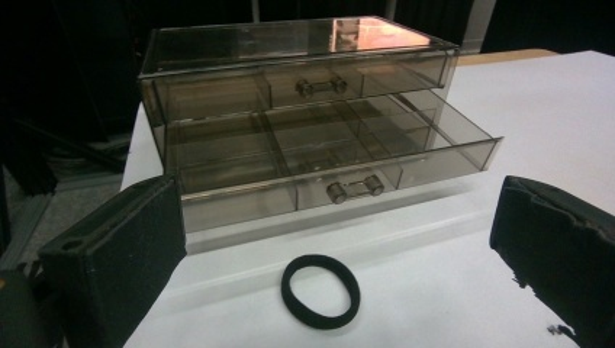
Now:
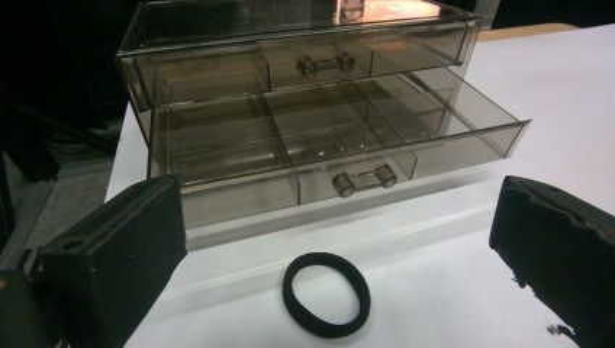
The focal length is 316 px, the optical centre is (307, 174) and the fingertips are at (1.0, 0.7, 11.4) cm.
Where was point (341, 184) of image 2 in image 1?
[334, 192]
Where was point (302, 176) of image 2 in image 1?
[300, 186]
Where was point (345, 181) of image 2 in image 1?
[338, 189]
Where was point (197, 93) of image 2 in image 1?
[205, 110]
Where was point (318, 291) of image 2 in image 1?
[314, 288]
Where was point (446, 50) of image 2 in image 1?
[429, 74]
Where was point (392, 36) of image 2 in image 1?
[382, 62]
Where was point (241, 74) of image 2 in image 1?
[245, 94]
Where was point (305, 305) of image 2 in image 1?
[302, 300]
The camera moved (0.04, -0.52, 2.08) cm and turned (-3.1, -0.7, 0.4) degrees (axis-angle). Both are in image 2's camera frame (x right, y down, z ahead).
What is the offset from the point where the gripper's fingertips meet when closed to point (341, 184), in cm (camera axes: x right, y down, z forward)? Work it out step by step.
Match in image 1: (334, 192)
Lens distortion: small
With the camera's turn undone = (334, 192) rotated by (3.1, 0.7, -0.4) degrees = (338, 175)
Disparity in y = 175 - 184 = -9 px, too small to triangulate
Depth by eye ≈ 16.8 cm
Right of the camera = (x - centre x) · depth / focal length = (341 - 307) · 16.8 / 316 = 1.8 cm
Down from the camera = (y - centre y) · depth / focal length = (184 - 174) · 16.8 / 316 = 0.5 cm
From the fingertips = (right, down, depth) - fingertips = (1.8, 0.5, 16.8) - (1.0, 0.7, 11.4) = (0.8, -0.2, 5.4) cm
Would the fingertips close on that exact spot? no
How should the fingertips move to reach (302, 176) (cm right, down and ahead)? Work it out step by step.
Match in image 1: (300, 186)
Lens distortion: small
With the camera's turn undone = (300, 186) rotated by (3.1, 0.7, -0.4) degrees = (304, 169)
Disparity in y = 169 - 176 = -7 px, too small to triangulate
Depth by eye ≈ 16.6 cm
Right of the camera = (x - centre x) · depth / focal length = (302 - 307) · 16.6 / 316 = -0.3 cm
Down from the camera = (y - centre y) · depth / focal length = (176 - 174) · 16.6 / 316 = 0.1 cm
From the fingertips = (right, down, depth) - fingertips = (-0.3, 0.1, 16.6) - (1.0, 0.7, 11.4) = (-1.3, -0.6, 5.2) cm
Would the fingertips close on that exact spot? no
